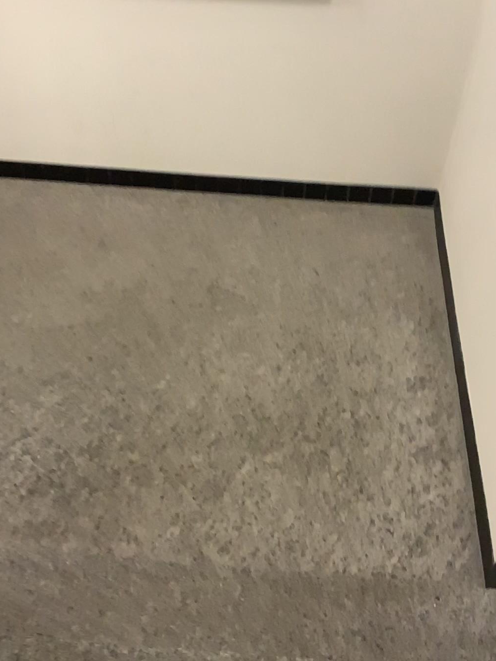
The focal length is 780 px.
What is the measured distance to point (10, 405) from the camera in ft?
8.88

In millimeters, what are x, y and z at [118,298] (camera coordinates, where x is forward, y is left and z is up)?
(3110, 514, 128)

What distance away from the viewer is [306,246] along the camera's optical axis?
132 inches

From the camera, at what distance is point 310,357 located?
2890 mm

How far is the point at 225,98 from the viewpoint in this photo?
10.7 ft

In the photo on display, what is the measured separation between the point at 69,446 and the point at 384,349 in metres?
1.19

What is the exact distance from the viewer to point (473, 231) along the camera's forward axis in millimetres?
2674

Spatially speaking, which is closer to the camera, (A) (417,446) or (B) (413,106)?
(A) (417,446)

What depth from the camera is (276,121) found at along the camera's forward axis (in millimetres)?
3313

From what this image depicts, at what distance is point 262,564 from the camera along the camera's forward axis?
220 centimetres

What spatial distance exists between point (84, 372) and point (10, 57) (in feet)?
4.52

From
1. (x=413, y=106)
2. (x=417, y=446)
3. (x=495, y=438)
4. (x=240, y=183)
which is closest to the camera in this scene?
(x=495, y=438)

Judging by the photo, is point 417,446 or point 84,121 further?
point 84,121

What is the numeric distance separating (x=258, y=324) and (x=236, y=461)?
2.14ft

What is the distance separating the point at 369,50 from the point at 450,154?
539mm

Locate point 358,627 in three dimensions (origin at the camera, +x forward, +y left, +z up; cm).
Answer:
(197, -28, -76)

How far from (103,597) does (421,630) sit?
822mm

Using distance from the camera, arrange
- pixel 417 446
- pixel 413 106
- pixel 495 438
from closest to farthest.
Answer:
pixel 495 438 < pixel 417 446 < pixel 413 106

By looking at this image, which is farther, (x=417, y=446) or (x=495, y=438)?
(x=417, y=446)

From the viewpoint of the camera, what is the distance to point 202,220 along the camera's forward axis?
11.3 feet

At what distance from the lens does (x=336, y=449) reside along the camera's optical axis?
8.50 feet

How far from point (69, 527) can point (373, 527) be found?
913 millimetres

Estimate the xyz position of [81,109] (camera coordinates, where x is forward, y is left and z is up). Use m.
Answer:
(3.36, 0.71, 0.94)
